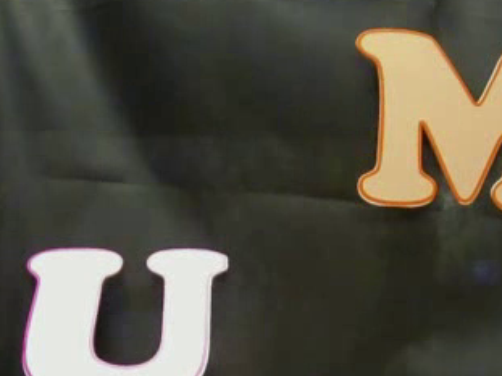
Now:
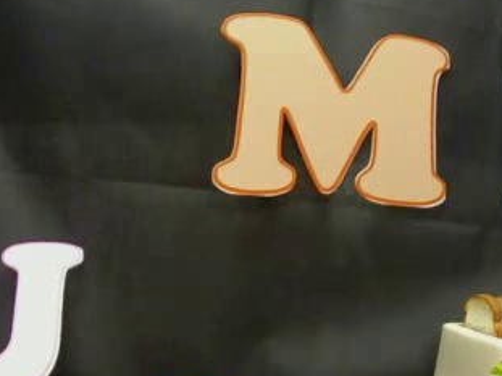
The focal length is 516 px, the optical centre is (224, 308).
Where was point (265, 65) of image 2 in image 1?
[400, 79]
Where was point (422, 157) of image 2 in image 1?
out of view
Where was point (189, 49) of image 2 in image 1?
[324, 63]
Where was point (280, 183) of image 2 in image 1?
[421, 194]
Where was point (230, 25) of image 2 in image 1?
[363, 40]
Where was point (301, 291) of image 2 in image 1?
[442, 299]
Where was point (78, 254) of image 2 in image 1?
[223, 261]
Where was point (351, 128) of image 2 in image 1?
[484, 140]
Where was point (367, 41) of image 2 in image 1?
[491, 54]
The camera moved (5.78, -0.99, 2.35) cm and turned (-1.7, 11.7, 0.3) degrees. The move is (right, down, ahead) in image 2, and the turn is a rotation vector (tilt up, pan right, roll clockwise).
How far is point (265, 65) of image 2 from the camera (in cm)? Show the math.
Same point in image 1: (400, 79)
Lens distortion: too large to triangulate
Estimated depth: about 66.1 cm
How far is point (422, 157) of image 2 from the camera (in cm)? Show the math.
Same point in image 1: out of view, so can't triangulate
Estimated depth: about 68.6 cm
